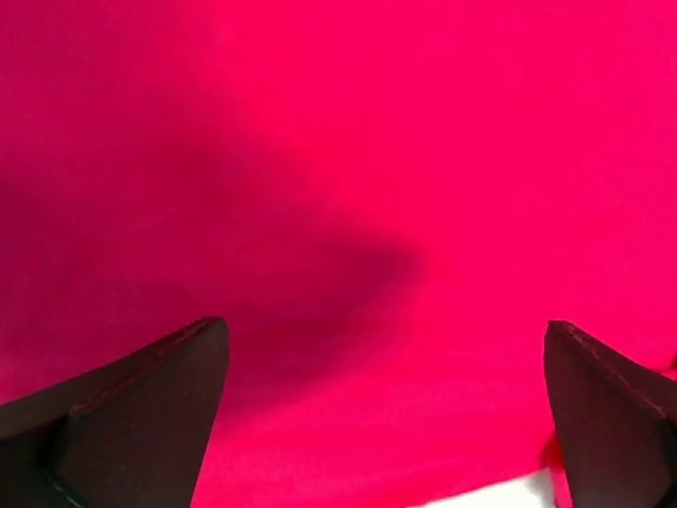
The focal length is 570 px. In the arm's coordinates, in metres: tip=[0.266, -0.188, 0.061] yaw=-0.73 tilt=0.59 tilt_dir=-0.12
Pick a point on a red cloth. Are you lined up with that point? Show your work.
Red cloth: pixel (393, 143)
Where the gripper would land: (322, 255)
Offset right in the picture ≈ 0.025 m
Offset up in the picture ≈ 0.035 m
Picture right, in the arm's axes = (cos(yaw), sin(yaw)) = (cos(-0.73), sin(-0.73)) = (0.745, -0.667)
Picture up, in the arm's axes = (-sin(yaw), cos(yaw)) = (0.667, 0.745)
Move = offset right * picture right + offset up * picture up = 0.025 * (0.745, -0.667) + 0.035 * (0.667, 0.745) = (0.042, 0.009) m
New position = tip + move = (0.266, -0.188) + (0.042, 0.009) = (0.308, -0.179) m
Distance to move = sqrt(0.042^2 + 0.009^2) = 0.043 m
Lined up (within 0.02 m)? 0.043 >= 0.02, so no
